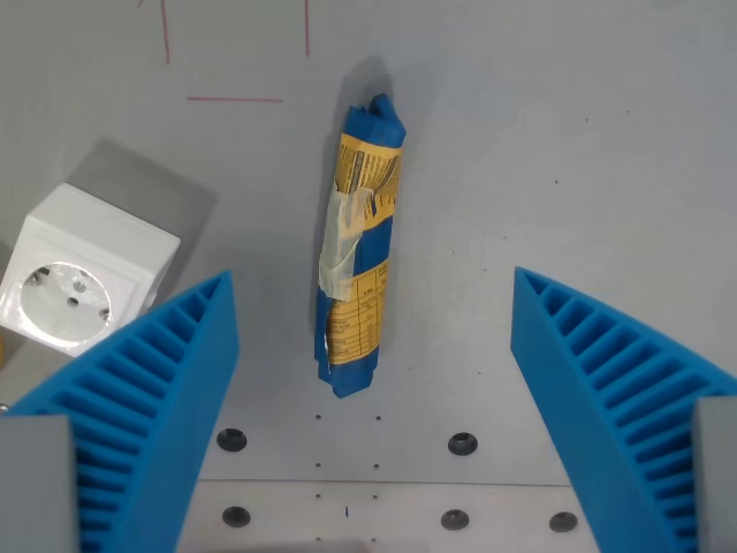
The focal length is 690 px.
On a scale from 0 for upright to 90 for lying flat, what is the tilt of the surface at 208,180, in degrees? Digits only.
90
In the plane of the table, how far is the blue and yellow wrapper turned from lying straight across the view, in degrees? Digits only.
84
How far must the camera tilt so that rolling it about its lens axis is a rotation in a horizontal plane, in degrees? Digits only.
25
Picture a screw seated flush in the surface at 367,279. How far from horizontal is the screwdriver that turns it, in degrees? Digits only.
45
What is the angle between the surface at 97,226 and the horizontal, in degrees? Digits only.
86
